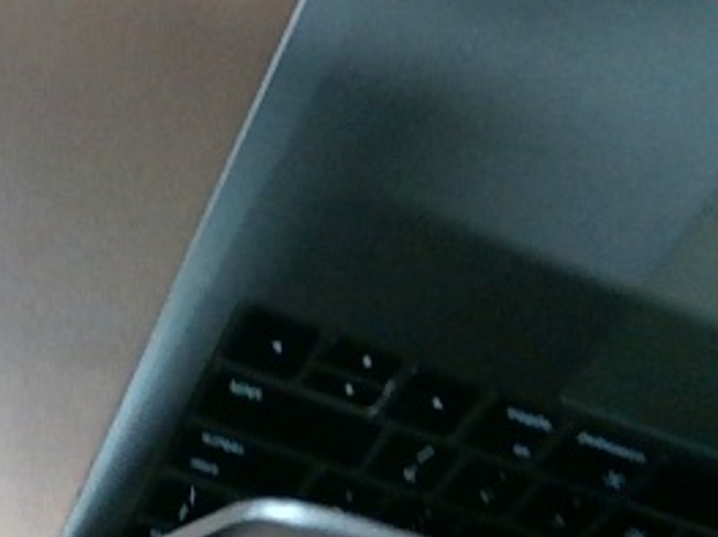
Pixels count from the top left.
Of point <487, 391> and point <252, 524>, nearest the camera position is point <252, 524>.
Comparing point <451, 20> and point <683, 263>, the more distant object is point <683, 263>.
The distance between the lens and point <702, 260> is 8.6 inches.
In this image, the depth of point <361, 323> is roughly 8.8 inches.
